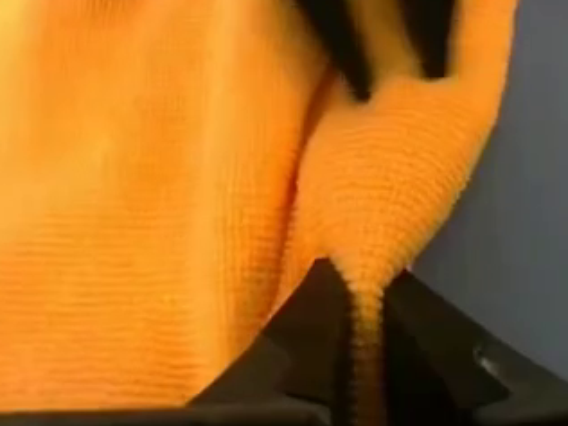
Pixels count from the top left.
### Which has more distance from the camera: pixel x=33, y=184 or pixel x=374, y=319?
pixel x=33, y=184

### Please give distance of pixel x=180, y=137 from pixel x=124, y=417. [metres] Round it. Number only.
0.11

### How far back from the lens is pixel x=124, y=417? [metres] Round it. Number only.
0.04

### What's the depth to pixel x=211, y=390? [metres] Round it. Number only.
0.06

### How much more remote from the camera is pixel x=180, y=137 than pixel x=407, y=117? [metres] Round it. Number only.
0.03

